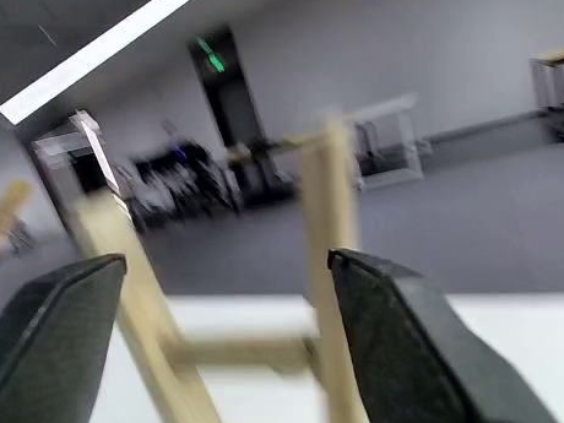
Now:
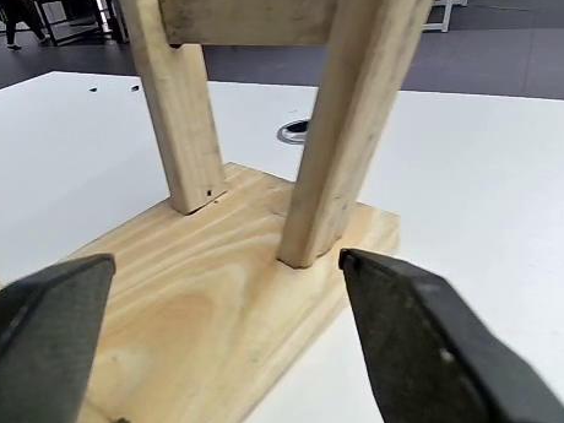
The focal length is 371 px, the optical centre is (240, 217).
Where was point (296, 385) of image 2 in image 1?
out of view
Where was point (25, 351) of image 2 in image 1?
on the gripper
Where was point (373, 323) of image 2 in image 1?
on the gripper
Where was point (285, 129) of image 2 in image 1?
hidden
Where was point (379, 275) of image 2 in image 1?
on the gripper
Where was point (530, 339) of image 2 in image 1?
out of view
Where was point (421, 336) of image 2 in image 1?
on the gripper
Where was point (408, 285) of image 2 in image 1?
on the gripper
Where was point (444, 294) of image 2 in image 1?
on the gripper
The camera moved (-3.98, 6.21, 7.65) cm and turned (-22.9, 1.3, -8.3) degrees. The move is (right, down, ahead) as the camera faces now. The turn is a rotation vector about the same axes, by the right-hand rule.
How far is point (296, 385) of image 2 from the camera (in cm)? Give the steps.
In image 1: out of view, so can't triangulate
Estimated depth ≈ 16.1 cm
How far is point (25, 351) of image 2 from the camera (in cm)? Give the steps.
In image 1: it moves with the camera, so can't triangulate
Estimated depth ≈ 6.1 cm
